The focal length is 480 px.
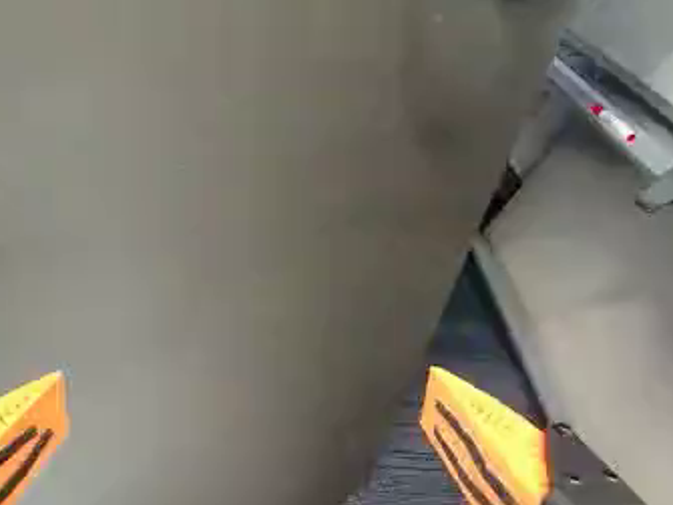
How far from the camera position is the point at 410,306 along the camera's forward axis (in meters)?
0.627

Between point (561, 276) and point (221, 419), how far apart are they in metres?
1.110

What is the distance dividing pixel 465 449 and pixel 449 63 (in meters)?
0.322

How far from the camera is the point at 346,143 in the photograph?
0.388m

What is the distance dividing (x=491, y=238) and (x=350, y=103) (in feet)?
4.712

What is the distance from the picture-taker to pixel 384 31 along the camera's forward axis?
346 millimetres

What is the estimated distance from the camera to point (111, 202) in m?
0.289

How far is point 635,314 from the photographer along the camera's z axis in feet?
3.726

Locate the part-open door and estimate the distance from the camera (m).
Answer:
(15,170), 0.240 m

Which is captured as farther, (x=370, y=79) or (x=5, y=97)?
(x=370, y=79)

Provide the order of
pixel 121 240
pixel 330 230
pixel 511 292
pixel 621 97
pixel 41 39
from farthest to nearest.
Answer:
1. pixel 511 292
2. pixel 621 97
3. pixel 330 230
4. pixel 121 240
5. pixel 41 39

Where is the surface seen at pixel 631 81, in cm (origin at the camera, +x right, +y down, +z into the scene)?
(51.7, -30.5, 99.5)

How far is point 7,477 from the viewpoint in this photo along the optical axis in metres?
0.126

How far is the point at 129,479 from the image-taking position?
49.3cm

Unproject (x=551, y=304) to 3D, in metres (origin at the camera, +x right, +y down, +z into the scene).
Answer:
(0.545, 0.139, 1.388)

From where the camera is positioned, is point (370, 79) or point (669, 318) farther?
point (669, 318)

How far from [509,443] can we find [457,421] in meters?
0.021

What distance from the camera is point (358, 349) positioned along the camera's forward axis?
0.619m
